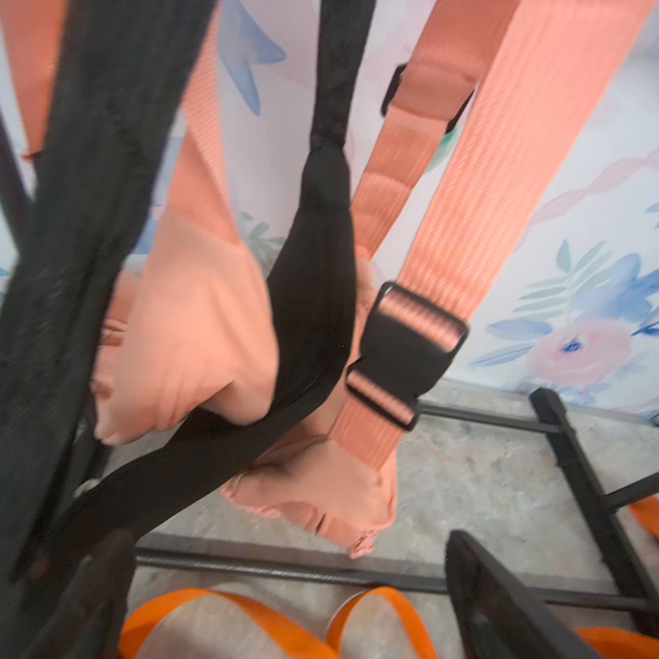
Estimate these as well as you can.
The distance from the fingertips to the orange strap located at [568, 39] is 6.3 inches.
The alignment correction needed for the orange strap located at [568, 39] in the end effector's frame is 3.3 inches to the right and 4.4 inches up.
